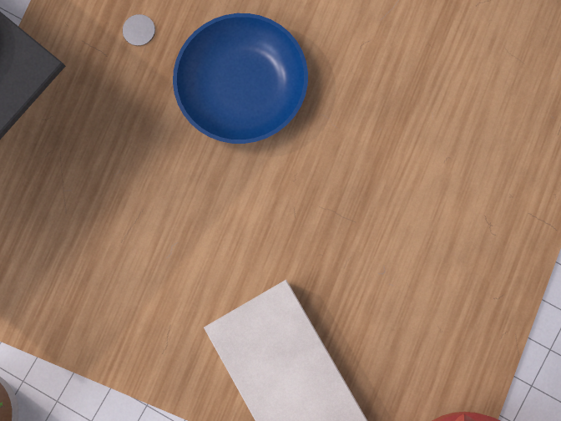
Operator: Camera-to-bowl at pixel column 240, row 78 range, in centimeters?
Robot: 71.9
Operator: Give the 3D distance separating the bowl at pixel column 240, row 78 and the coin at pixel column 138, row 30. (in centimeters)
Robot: 8.8
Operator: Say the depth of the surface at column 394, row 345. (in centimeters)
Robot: 68.3
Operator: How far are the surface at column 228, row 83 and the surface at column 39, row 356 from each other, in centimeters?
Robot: 24.4
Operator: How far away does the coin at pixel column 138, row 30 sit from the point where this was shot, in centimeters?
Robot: 73.2
